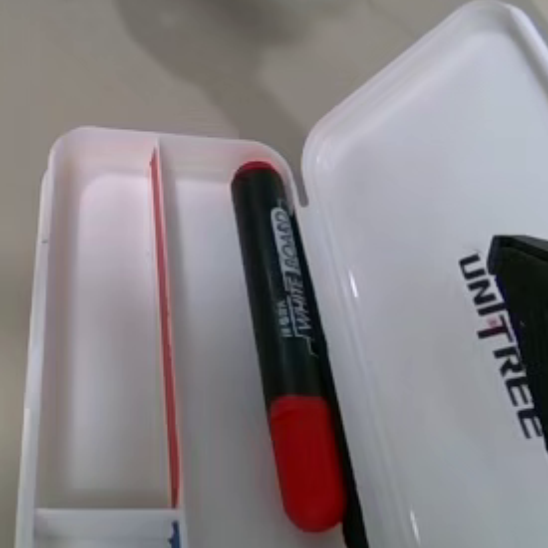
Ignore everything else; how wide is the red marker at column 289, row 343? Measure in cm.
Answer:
1.9
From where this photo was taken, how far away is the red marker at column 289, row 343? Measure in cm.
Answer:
23.2
